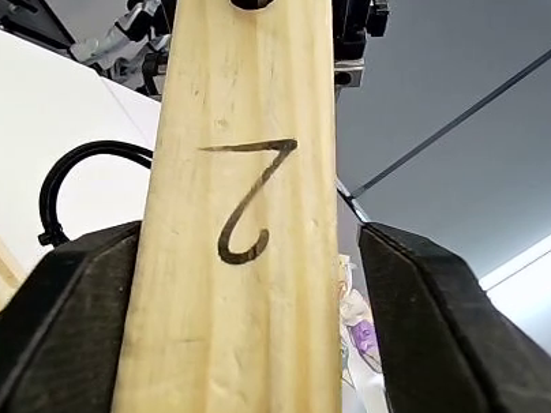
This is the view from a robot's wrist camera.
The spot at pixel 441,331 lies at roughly 63 mm from the camera.
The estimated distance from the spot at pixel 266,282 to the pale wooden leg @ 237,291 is 6 mm.
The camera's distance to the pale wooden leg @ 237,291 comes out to 84 mm.
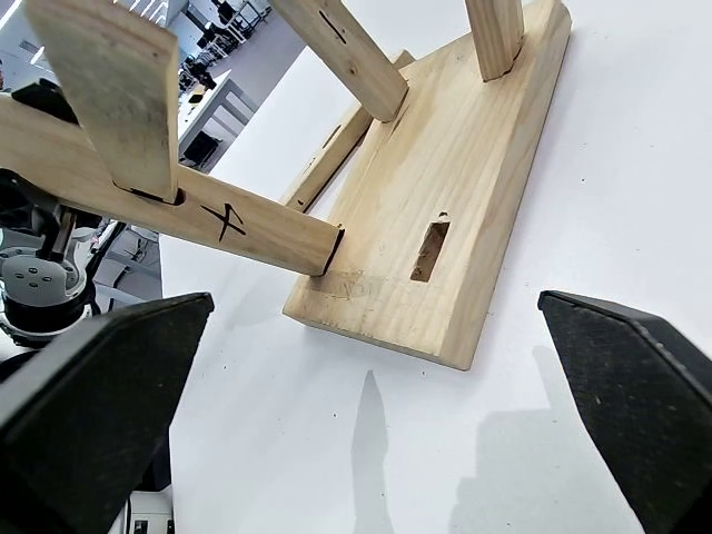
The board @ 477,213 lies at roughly 157 mm from the camera.
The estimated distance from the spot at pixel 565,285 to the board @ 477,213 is 48 mm.
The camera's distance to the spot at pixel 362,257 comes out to 205 mm.
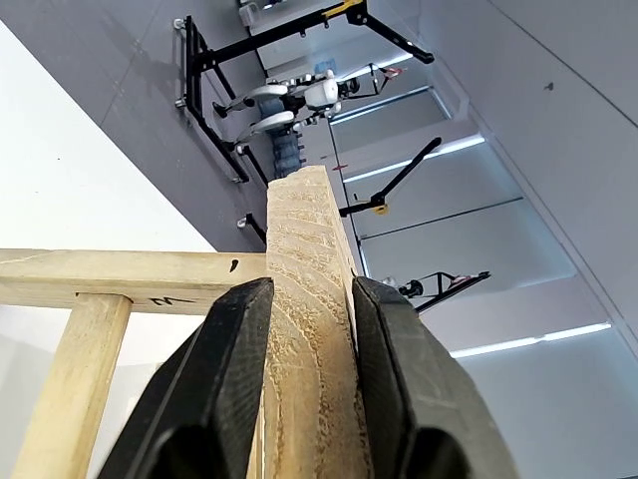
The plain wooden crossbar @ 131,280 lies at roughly 143 mm from the camera.
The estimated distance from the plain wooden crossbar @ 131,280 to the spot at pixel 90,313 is 32 mm.
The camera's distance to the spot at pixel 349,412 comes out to 78 mm.
